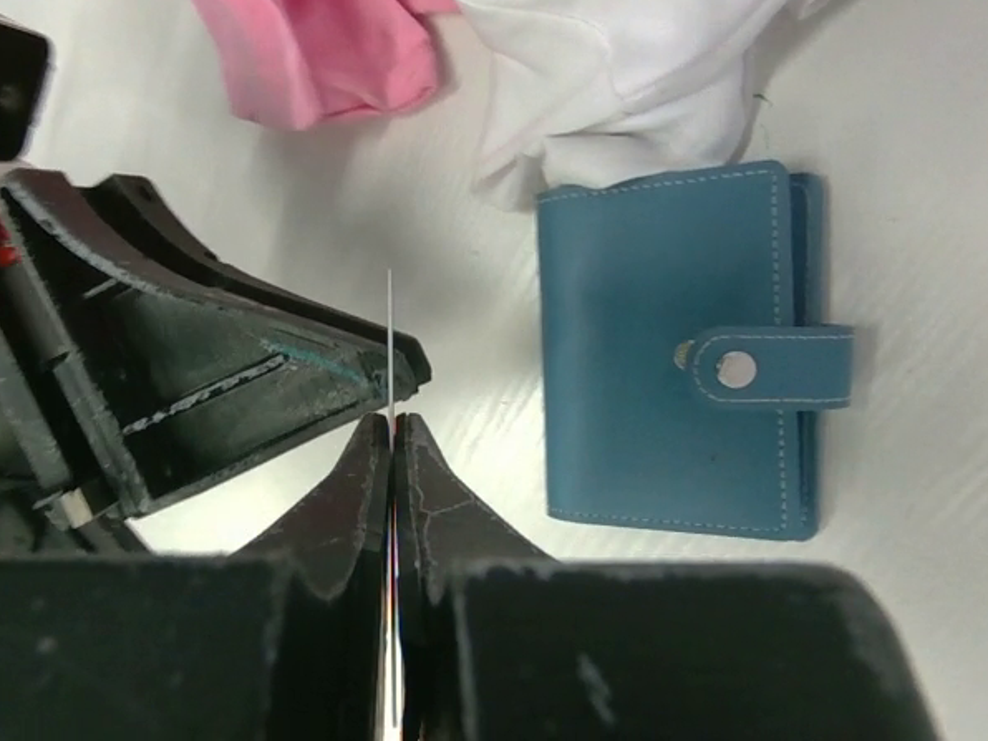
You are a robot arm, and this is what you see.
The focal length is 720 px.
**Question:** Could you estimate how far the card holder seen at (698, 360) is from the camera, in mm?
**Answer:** I'd estimate 184 mm.

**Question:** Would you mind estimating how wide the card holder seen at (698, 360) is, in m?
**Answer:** Approximately 0.083 m.

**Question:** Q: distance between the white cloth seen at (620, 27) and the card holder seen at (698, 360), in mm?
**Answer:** About 93 mm, straight-line.

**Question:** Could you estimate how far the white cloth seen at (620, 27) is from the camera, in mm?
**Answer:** It's roughly 196 mm from the lens.

